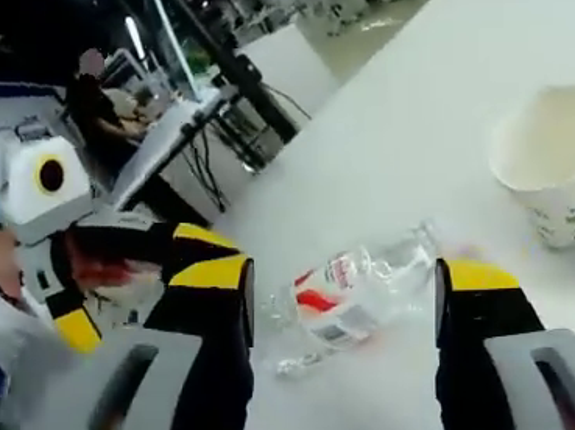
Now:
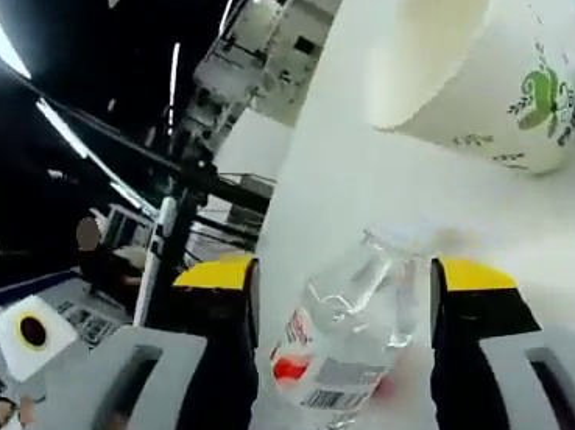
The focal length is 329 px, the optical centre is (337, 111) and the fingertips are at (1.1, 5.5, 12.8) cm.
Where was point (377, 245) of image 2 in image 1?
[425, 236]
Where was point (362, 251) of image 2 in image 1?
[406, 234]
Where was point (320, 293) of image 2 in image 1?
[371, 257]
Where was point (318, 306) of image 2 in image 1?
[367, 265]
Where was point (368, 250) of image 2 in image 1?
[414, 236]
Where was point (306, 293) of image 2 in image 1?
[357, 251]
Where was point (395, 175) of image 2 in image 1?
[440, 181]
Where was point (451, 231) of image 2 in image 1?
[472, 247]
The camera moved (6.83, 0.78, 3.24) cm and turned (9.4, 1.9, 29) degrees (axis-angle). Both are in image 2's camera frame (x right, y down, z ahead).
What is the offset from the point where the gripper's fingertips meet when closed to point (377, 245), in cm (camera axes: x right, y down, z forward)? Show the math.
Match in image 1: (425, 236)
Lens distortion: too large to triangulate
Estimated depth ≈ 13.9 cm
Right of the camera ≈ 1.8 cm
Down from the camera ≈ 6.1 cm
From the fingertips = (right, down, depth) - fingertips = (1.8, 6.1, 13.9) - (1.1, 5.5, 12.8) = (0.7, 0.6, 1.1) cm
Between the fingers? maybe
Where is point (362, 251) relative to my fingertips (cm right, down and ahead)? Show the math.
Match in image 1: (406, 234)
Lens distortion: too large to triangulate
Estimated depth ≈ 14.3 cm
Right of the camera ≈ 1.1 cm
Down from the camera ≈ 6.5 cm
From the fingertips = (right, down, depth) - fingertips = (1.1, 6.5, 14.3) - (1.1, 5.5, 12.8) = (0.0, 1.0, 1.5) cm
Between the fingers? no
